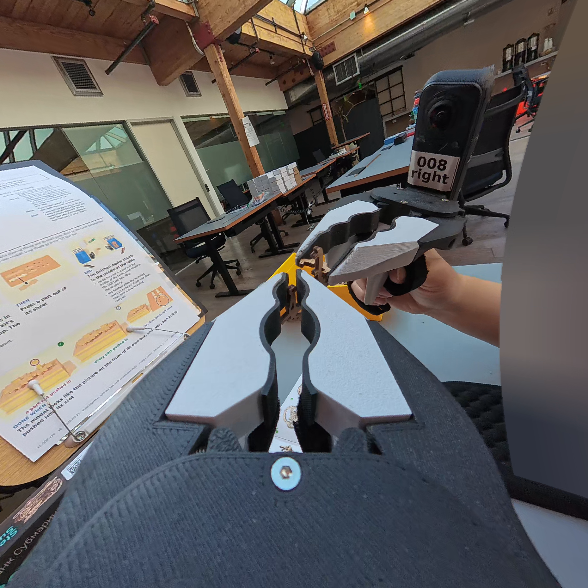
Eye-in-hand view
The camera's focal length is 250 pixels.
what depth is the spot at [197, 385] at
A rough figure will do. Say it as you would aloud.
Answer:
seven centimetres
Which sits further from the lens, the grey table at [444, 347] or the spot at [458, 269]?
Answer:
the spot at [458, 269]
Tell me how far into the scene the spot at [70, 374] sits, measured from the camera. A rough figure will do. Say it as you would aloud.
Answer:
thirty-five centimetres
